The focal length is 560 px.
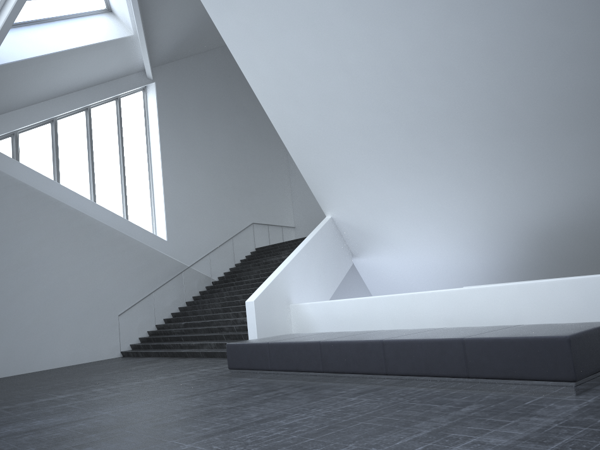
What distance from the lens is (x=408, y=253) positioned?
17084 millimetres

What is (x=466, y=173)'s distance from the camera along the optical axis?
12568 millimetres

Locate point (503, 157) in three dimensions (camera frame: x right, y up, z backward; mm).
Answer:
(4161, 1389, -11504)

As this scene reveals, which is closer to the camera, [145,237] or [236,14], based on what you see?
[236,14]

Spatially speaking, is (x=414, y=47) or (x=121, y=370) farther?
(x=121, y=370)

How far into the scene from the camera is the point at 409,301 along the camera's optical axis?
448 inches

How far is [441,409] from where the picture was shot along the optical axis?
210 inches

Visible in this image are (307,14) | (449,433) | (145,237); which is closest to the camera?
(449,433)

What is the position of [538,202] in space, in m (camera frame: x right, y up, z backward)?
(5.11, 0.48, -12.04)

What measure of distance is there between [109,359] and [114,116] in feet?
27.2

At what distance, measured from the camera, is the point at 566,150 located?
1046cm

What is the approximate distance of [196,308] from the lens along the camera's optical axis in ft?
61.7

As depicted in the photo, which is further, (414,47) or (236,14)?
(236,14)

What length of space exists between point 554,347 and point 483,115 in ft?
21.0

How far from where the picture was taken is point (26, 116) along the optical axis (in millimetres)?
15803

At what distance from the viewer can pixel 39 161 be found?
16.6m

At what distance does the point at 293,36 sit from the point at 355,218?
262 inches

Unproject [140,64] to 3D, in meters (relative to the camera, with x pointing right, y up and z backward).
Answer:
(-5.54, 5.55, -19.41)

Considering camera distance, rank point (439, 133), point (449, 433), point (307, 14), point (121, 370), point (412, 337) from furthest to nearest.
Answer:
1. point (121, 370)
2. point (439, 133)
3. point (307, 14)
4. point (412, 337)
5. point (449, 433)

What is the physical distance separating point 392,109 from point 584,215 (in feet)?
14.9

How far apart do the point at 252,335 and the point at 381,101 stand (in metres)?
5.85

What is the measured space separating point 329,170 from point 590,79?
7.75 m

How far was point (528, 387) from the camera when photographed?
18.7 feet
